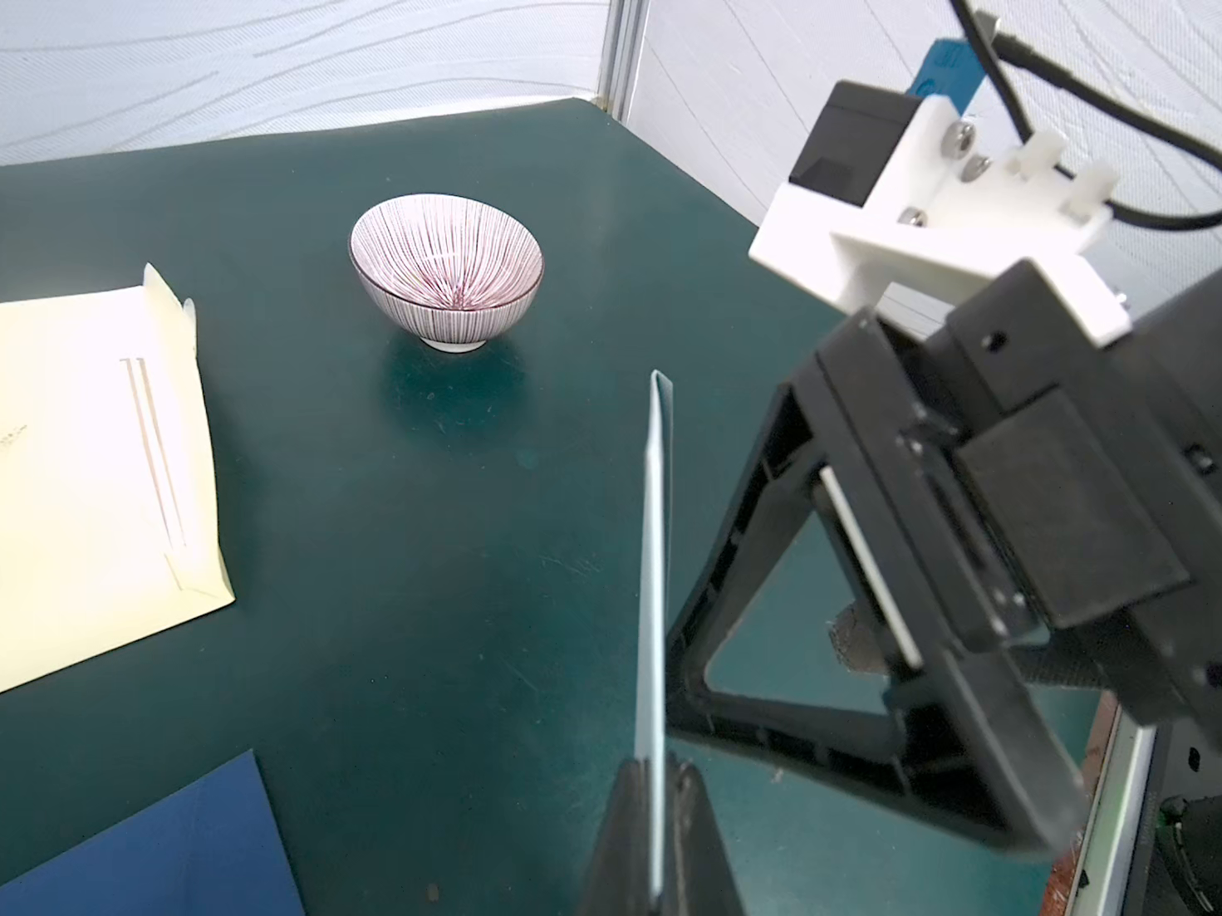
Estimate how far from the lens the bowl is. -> 15.0 inches
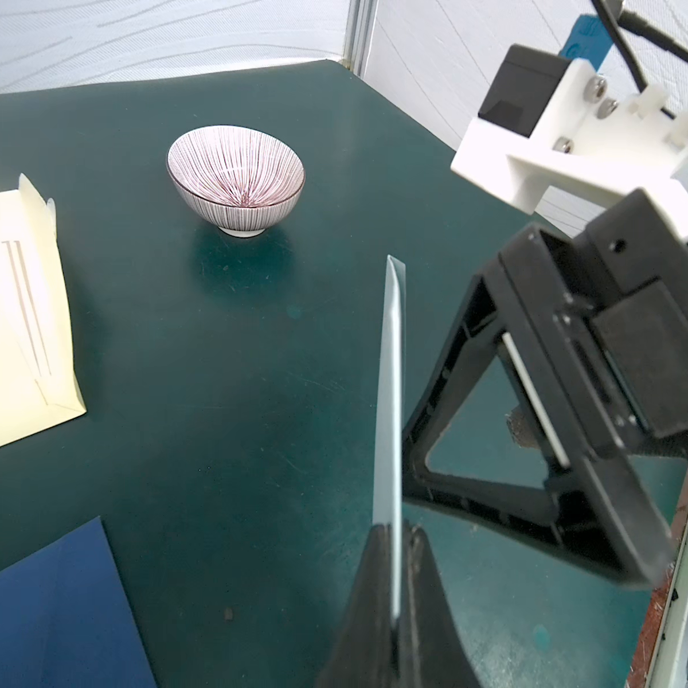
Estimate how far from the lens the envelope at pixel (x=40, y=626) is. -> 7.3 inches
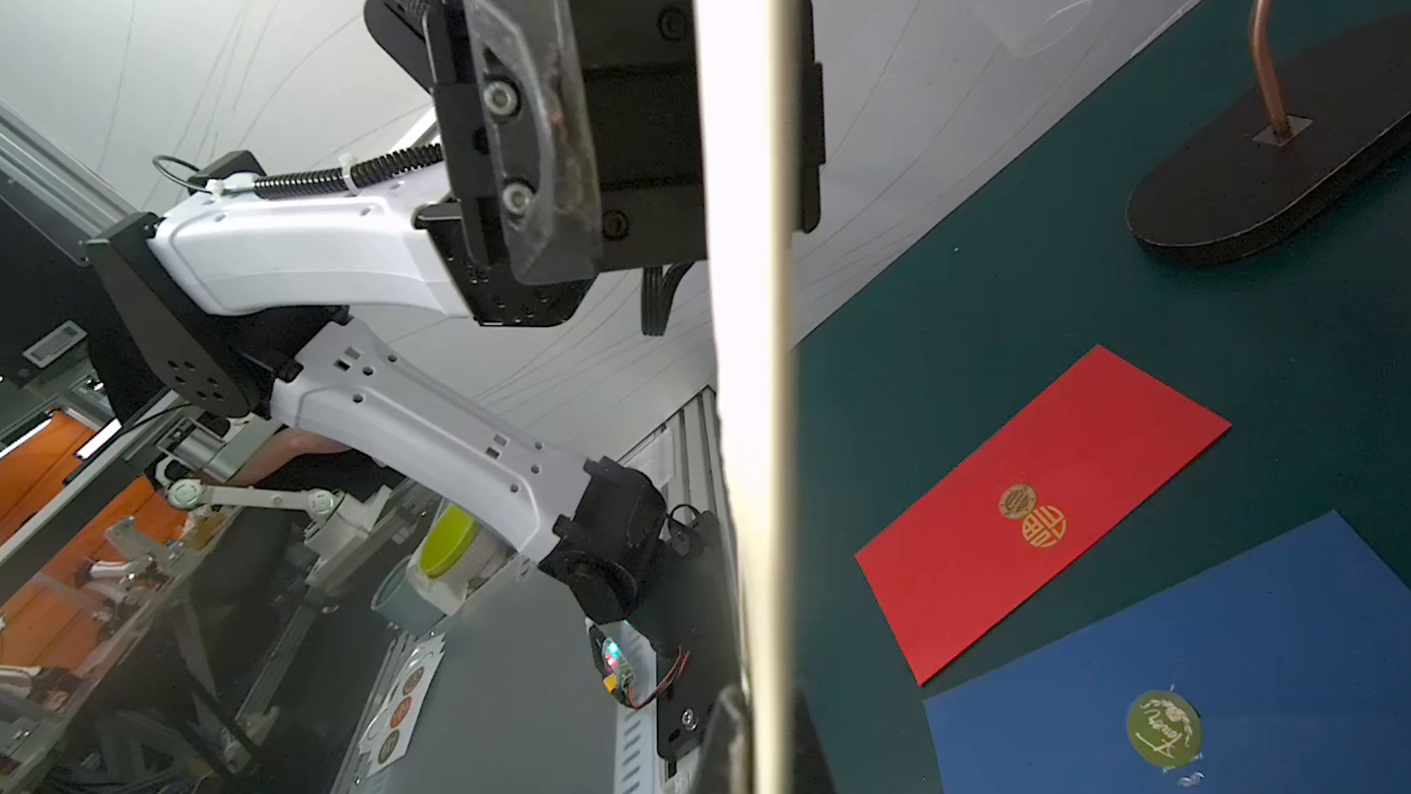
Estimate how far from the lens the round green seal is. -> 11.5 inches
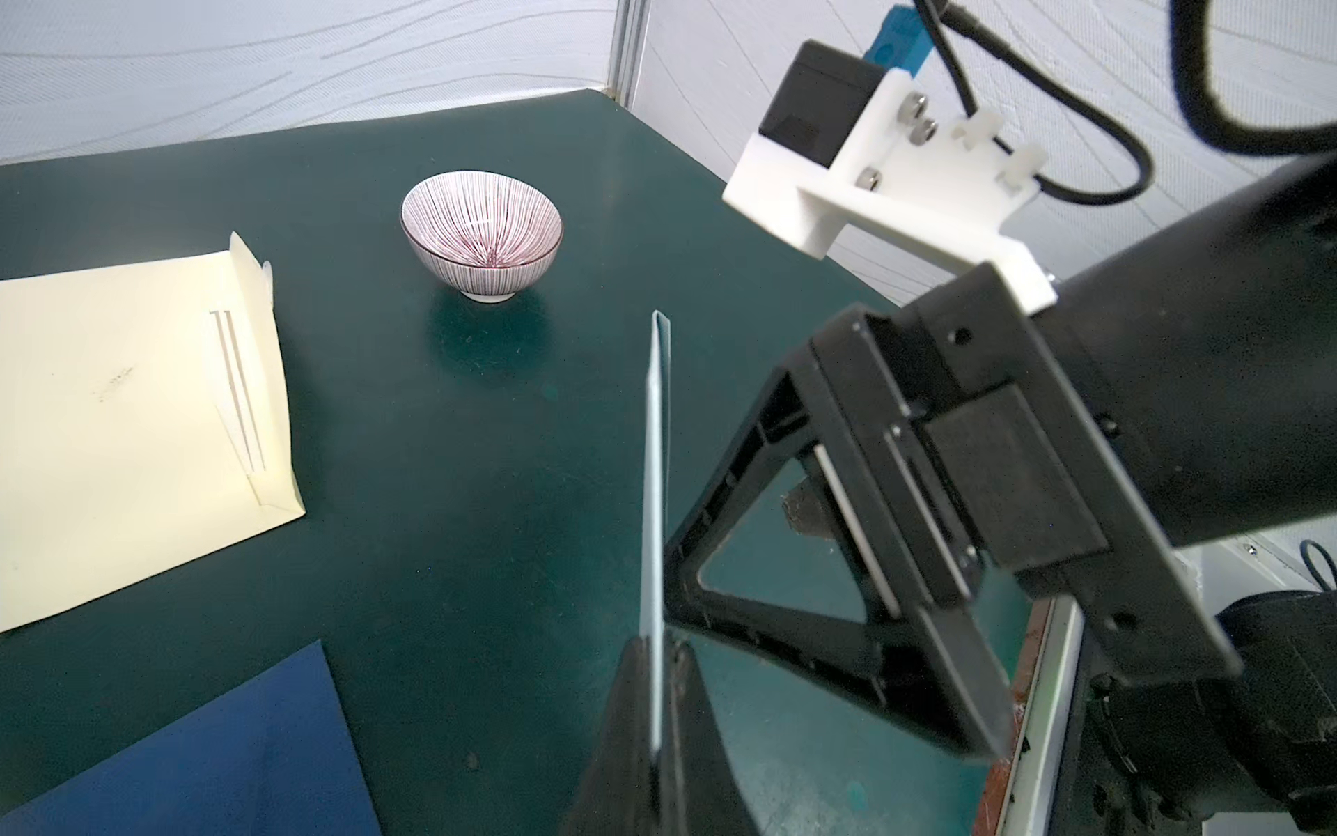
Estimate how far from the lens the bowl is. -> 15.1 inches
